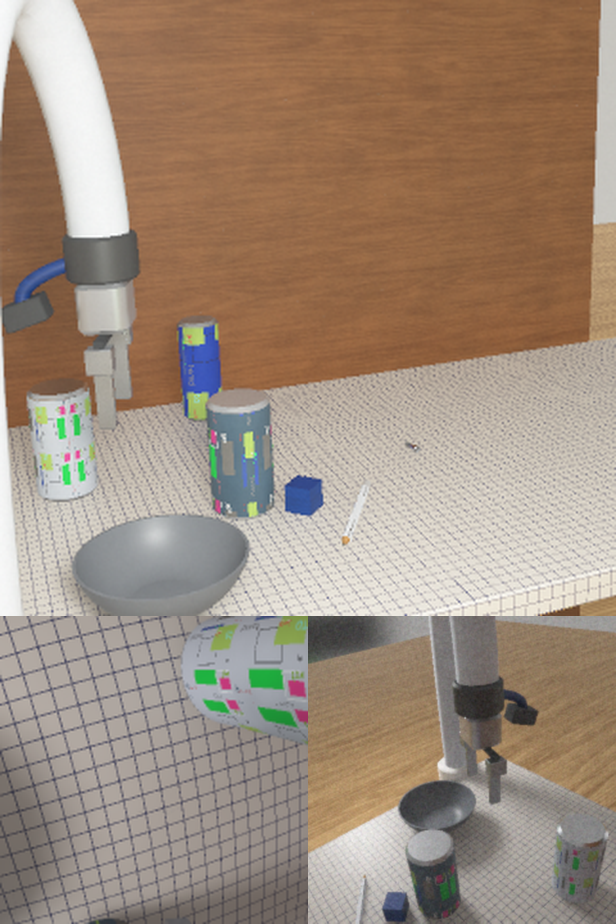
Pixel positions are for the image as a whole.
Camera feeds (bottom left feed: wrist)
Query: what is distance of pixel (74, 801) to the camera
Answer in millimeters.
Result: About 234mm.
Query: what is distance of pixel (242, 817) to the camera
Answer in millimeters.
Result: About 282mm.
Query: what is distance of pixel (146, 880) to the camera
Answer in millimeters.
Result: About 264mm.
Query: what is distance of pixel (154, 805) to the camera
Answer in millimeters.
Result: About 254mm.
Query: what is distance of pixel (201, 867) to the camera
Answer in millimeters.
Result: About 279mm.
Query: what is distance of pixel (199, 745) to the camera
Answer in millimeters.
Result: About 258mm.
